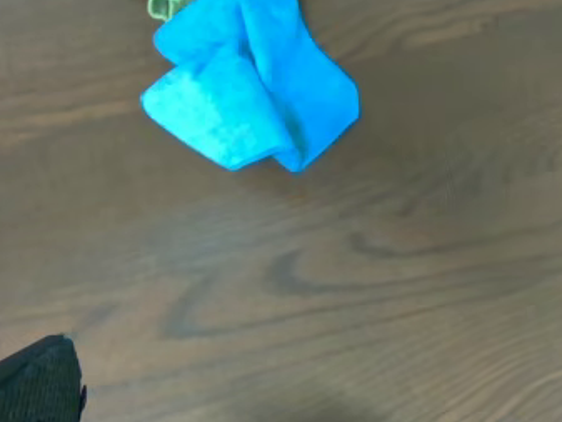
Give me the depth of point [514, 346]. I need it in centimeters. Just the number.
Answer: 44.5
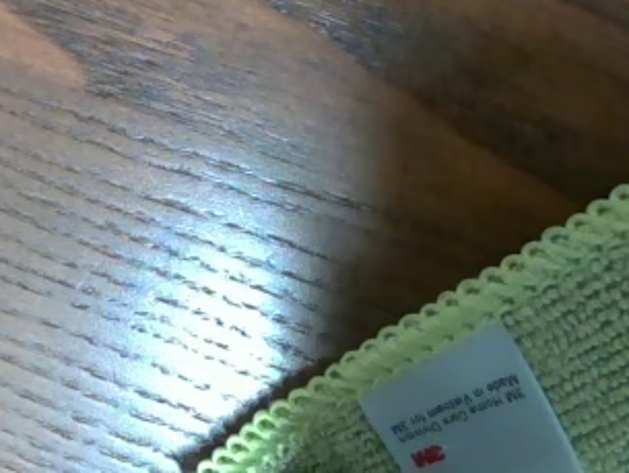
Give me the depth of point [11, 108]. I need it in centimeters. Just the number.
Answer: 7.8
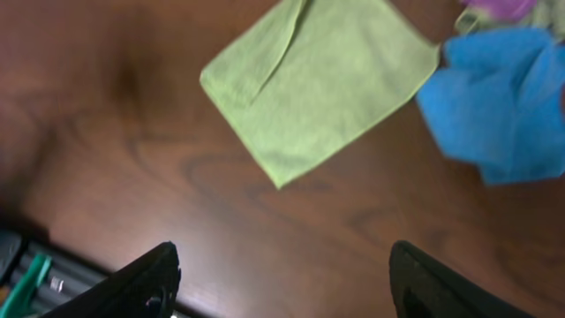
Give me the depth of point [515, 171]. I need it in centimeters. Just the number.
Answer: 35.1
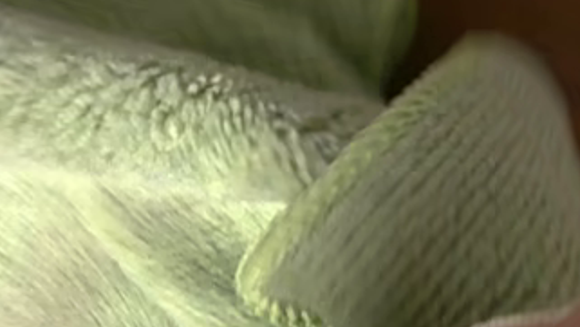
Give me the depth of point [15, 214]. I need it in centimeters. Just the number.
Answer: 17.0
